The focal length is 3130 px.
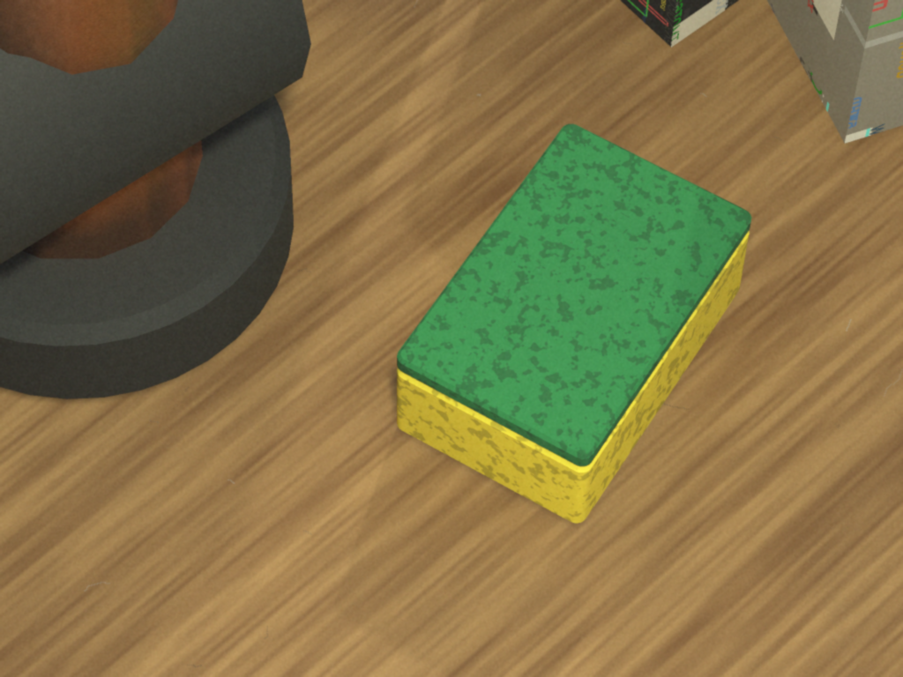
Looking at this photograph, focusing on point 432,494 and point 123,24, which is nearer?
point 123,24

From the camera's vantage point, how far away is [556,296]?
2.669 feet

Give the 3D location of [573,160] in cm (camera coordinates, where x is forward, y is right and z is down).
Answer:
(83.6, 3.3, -4.7)

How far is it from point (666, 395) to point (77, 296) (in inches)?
6.24

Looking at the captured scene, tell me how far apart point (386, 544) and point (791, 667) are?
0.109m

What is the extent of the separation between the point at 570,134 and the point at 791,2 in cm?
9.2

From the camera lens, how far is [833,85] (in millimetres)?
879

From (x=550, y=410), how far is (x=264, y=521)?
0.083m

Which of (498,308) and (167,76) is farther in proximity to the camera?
(498,308)

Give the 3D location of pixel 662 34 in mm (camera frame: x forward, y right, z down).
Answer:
(901, 61, -87)

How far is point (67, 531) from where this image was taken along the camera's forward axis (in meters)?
0.817

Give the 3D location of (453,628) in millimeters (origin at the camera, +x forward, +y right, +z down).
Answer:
(804, 1, 74)

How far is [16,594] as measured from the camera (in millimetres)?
807

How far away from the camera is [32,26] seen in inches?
28.65

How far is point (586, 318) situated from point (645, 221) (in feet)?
0.113

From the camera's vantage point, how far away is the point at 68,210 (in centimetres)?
77.2

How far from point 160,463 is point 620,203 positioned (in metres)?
0.140

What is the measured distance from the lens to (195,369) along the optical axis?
0.843 m

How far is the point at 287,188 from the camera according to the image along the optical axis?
83.7 cm

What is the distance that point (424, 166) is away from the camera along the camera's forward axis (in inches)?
34.62

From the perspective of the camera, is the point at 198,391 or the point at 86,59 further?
the point at 198,391
